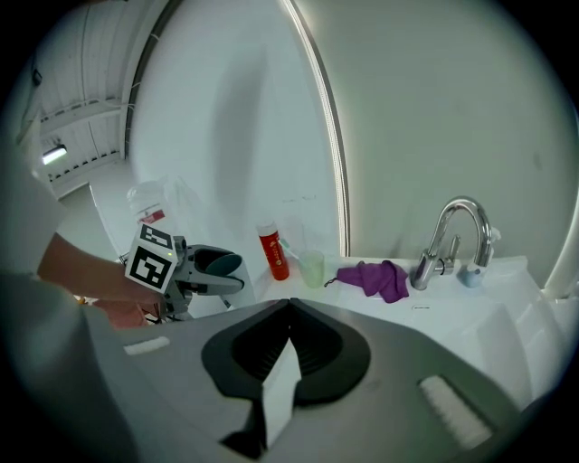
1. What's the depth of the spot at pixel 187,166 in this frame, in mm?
Depth: 601 mm.
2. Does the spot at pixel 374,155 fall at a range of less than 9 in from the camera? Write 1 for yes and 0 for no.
0
